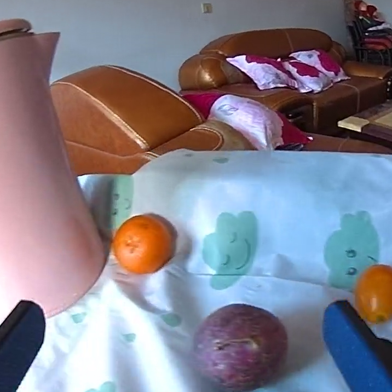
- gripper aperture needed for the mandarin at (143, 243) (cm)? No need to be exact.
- 5 cm
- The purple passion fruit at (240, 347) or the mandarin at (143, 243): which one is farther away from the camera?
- the mandarin
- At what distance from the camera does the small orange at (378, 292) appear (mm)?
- 181 mm
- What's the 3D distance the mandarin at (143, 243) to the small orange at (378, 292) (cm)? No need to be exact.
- 17 cm
